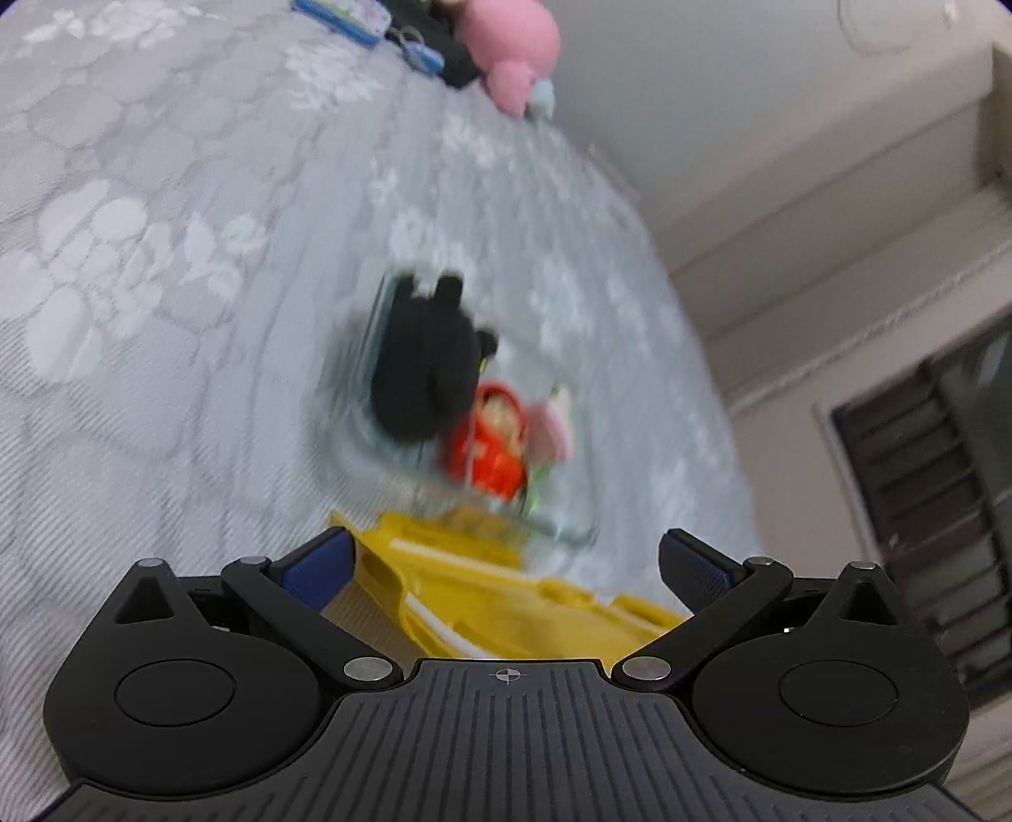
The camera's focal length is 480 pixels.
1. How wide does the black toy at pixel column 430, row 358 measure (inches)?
Around 2 inches, I'd say.
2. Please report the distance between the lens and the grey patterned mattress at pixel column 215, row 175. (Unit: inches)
It's 9 inches away.
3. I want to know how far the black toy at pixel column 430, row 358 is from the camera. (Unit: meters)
That's 0.22 meters.
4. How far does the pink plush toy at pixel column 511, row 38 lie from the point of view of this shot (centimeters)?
Around 72 centimeters.
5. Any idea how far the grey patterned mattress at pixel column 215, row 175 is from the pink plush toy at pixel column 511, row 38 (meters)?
Roughly 0.80 meters.
